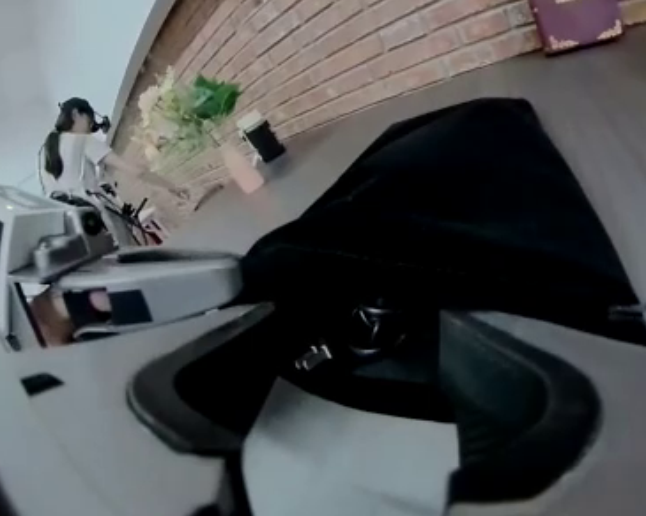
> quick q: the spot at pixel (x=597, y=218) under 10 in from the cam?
yes
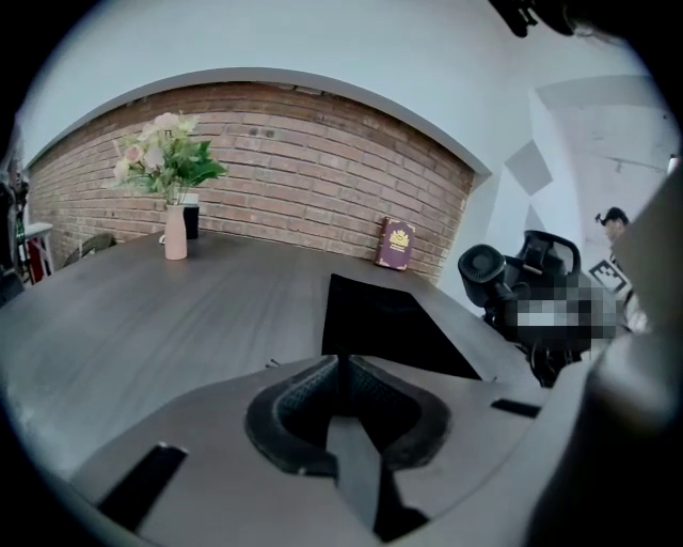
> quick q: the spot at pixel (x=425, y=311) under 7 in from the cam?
no
